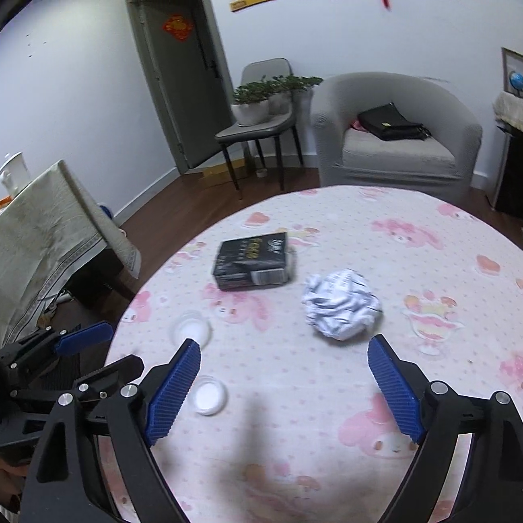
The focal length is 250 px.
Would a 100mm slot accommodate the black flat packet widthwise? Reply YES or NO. YES
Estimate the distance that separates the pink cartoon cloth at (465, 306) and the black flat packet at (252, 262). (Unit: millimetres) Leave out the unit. 197
